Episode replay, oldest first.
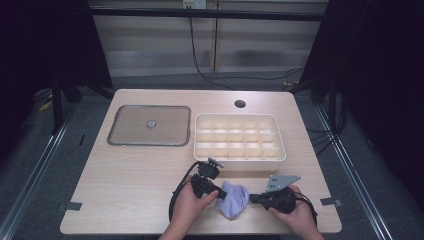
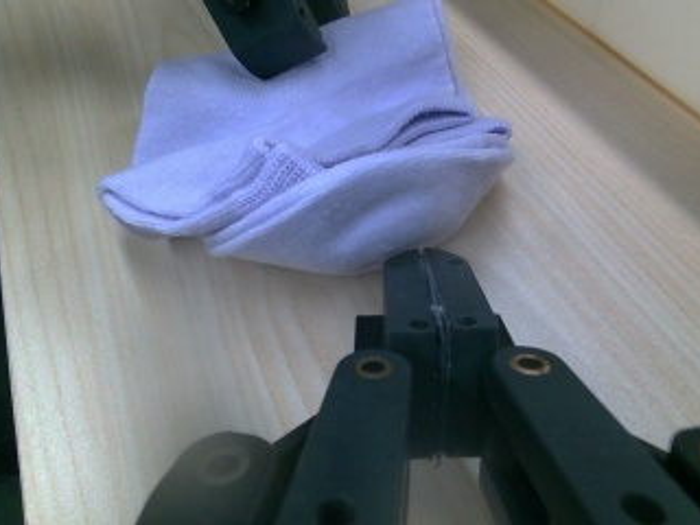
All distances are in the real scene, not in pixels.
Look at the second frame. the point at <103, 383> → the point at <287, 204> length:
69 millimetres.
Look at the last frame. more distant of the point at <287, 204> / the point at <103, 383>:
The point at <103, 383>.
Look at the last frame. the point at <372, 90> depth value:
122 millimetres.
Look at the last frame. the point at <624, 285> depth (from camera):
109 millimetres.
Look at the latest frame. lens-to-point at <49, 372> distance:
122 millimetres.
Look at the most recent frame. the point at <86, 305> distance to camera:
131 millimetres.
